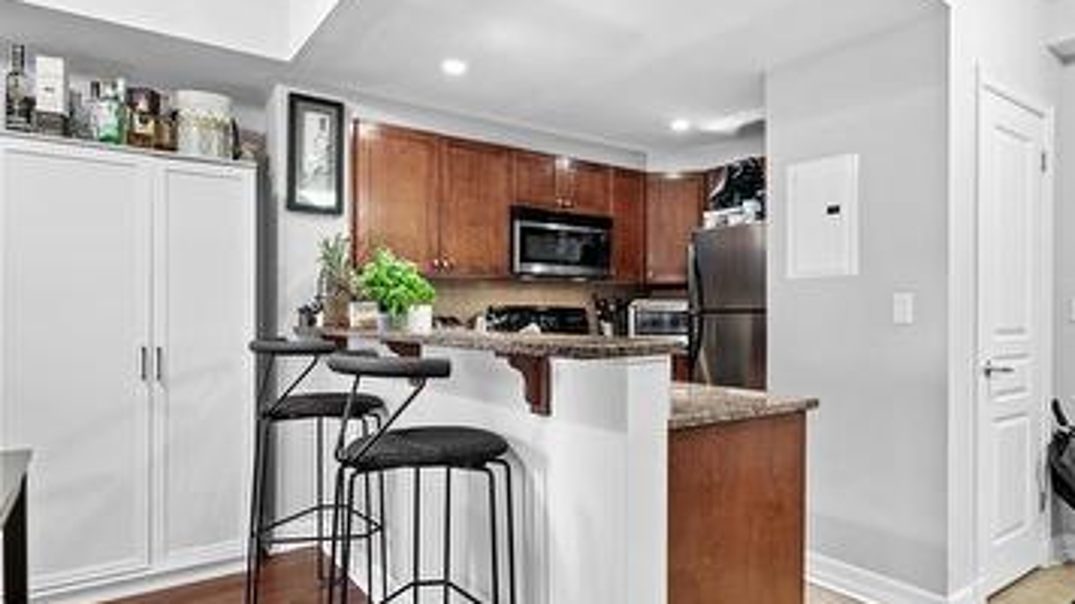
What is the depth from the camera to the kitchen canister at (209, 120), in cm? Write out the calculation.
Edge pixels: (205, 91), (205, 159)
Physical size across the line of sight ~ 30.7 cm
Size in pixels = 159 - 91 = 68 px
Focal length ~ 660 px
Depth = focal length * physical size / size in pixels = 660 * 30.7 / 68 = 298.0 cm
